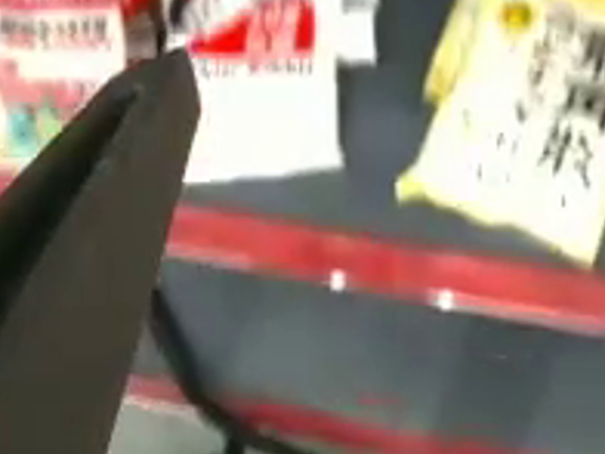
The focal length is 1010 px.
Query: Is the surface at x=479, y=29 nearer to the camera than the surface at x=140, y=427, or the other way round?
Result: Pretty sure it's the surface at x=479, y=29.
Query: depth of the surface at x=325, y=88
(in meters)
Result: Looks like 0.679 meters.
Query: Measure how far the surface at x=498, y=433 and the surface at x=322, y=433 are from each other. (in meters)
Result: 0.196 meters
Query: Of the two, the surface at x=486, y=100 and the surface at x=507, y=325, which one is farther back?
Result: The surface at x=507, y=325 sits farther back.
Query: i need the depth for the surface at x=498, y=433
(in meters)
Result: That's 1.015 meters.
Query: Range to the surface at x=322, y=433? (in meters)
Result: It's about 1.111 meters away.
